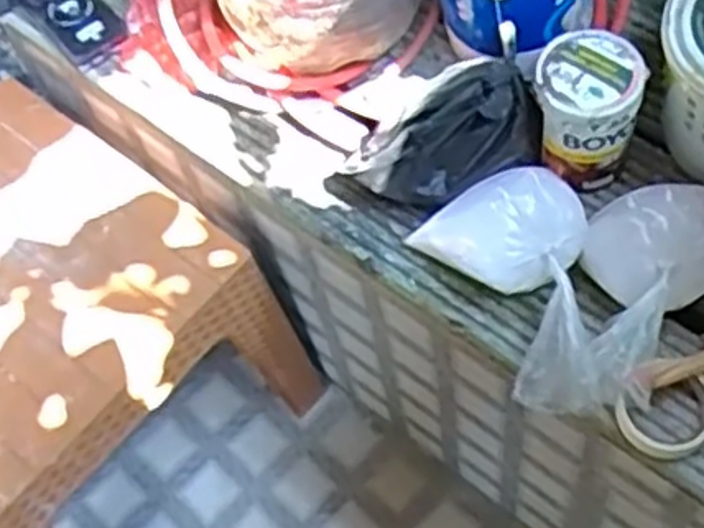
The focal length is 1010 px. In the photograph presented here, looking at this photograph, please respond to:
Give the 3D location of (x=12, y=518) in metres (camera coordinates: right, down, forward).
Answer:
(-0.362, 0.273, 1.120)

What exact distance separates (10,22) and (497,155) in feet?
2.102

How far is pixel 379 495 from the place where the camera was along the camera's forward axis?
1.536 meters

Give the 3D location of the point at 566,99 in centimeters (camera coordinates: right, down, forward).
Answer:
(21.5, -16.4, 99.6)

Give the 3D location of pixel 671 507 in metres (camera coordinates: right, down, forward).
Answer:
(0.326, 0.248, 1.018)

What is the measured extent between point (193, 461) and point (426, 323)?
61.4cm

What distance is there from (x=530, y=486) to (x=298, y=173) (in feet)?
1.728

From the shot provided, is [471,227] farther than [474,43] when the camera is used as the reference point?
No

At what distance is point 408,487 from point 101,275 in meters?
0.597

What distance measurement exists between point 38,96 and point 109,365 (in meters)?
0.409

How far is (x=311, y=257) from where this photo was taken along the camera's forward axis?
1226 mm

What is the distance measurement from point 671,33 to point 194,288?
608 millimetres

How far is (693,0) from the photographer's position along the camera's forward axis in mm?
954

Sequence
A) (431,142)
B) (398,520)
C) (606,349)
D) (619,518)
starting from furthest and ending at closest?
(398,520), (619,518), (431,142), (606,349)

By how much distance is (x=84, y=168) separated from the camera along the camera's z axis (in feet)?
4.247

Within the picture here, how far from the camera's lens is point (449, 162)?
106.9cm

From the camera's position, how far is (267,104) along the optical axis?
3.971 ft

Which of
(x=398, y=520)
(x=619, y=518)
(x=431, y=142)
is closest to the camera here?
(x=431, y=142)

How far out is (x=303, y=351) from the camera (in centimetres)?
160.0

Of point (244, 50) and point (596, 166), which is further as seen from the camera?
point (244, 50)

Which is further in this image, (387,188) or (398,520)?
(398,520)

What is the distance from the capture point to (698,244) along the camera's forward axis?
38.87 inches

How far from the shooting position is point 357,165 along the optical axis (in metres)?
1.127
